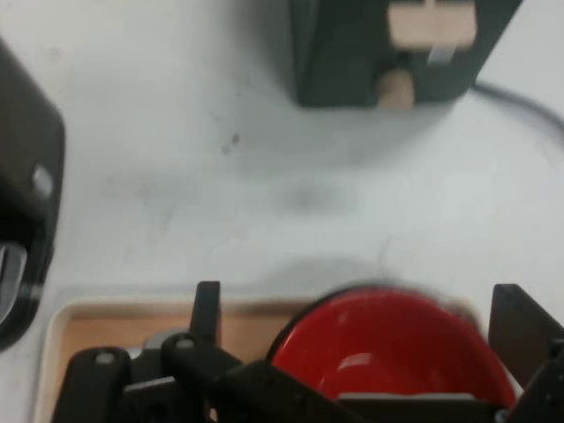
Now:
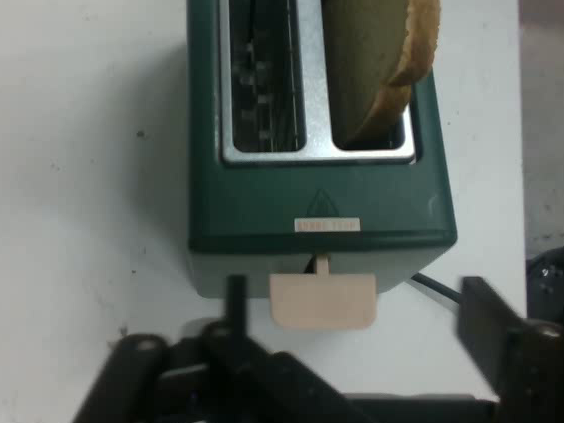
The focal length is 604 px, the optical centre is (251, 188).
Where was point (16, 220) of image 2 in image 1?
[137, 55]
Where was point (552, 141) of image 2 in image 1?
out of view
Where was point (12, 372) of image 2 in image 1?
[145, 169]
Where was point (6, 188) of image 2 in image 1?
[127, 31]
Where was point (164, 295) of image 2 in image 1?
[268, 109]
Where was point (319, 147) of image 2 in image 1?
out of view
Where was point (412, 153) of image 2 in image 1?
out of view
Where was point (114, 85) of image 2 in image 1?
out of view
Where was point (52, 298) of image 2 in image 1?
[173, 113]
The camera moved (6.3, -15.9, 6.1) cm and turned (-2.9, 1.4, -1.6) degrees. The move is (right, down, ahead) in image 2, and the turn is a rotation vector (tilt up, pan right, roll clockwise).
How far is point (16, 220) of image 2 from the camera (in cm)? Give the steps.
Same point in image 1: (137, 55)
Lens distortion: small
Without the rotation = (137, 55) rotated by (2.9, -1.4, 1.6) degrees = (124, 18)
Shift in y = 18 - 220 = -202 px
Pixels from centre = 18 - 188 = -170 px
Depth = (focal length · move down - pixels from centre · move ahead) / shift = (604 · (-15.9) - (-170) · 6.1) / (-202) = (-9603.6 - (-1037)) / (-202) = -8566.6 / (-202) = 42.4 cm
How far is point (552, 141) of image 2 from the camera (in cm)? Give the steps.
Same point in image 1: out of view, so can't triangulate
Depth by eye ≈ 140.7 cm
